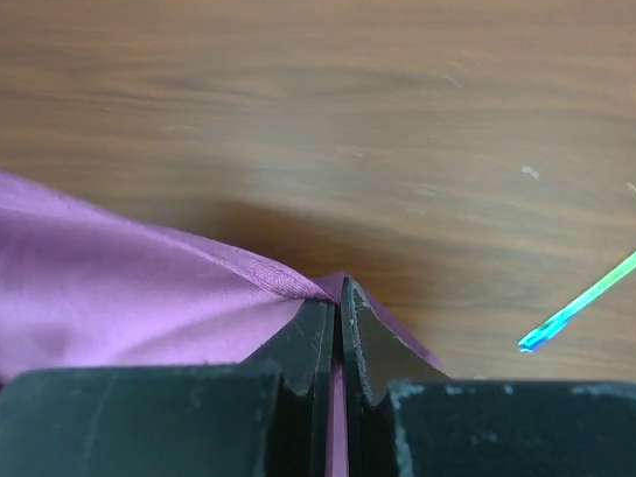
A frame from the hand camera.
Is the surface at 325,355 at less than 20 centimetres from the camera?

yes

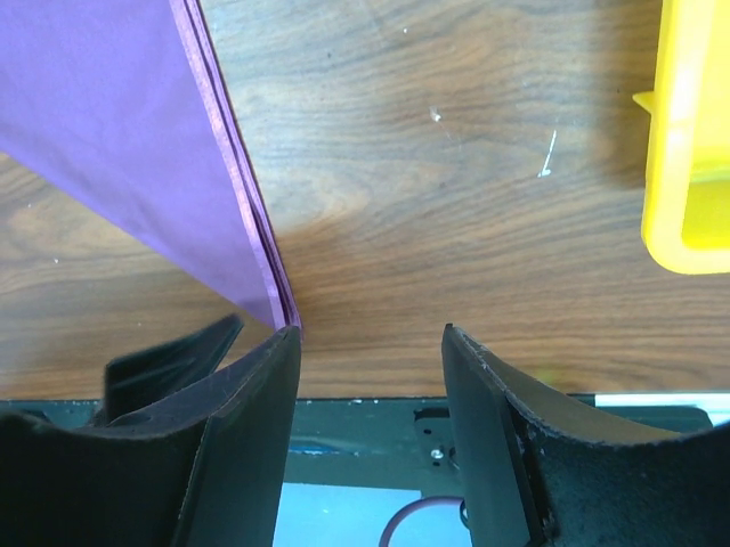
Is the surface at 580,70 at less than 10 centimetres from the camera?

no

